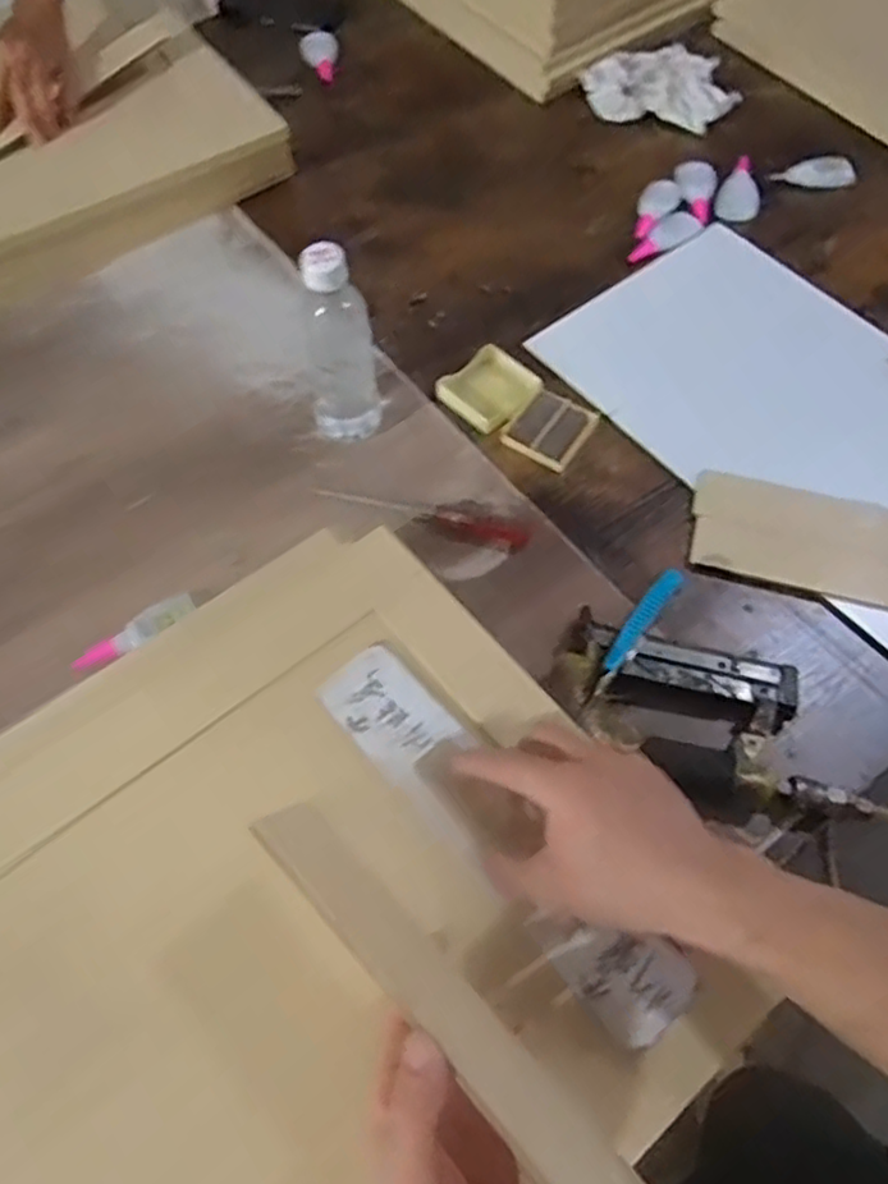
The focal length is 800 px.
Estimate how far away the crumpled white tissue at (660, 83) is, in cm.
100.1
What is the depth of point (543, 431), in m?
0.766
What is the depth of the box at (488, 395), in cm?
79.4
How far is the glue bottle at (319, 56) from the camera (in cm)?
105.3
